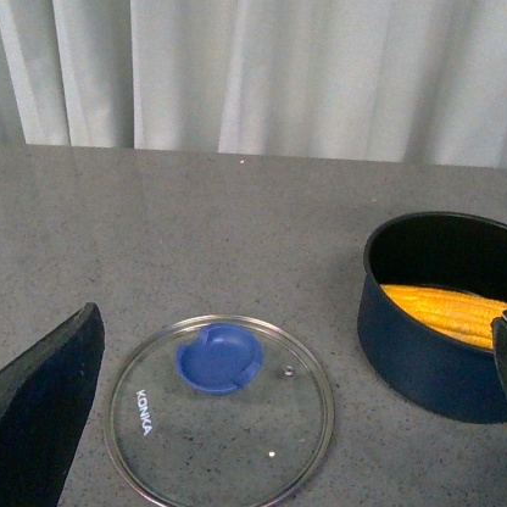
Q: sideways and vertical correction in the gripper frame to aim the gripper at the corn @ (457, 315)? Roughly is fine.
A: You'd move 15 centimeters to the right and 18 centimeters down.
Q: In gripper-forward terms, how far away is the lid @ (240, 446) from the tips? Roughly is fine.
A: Approx. 13 centimeters.
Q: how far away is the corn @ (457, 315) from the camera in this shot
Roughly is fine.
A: Looks like 37 centimeters.
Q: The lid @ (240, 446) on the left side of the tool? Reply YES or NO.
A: YES
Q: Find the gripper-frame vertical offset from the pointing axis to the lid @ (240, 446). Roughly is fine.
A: That's 23 centimeters down, gripper frame.
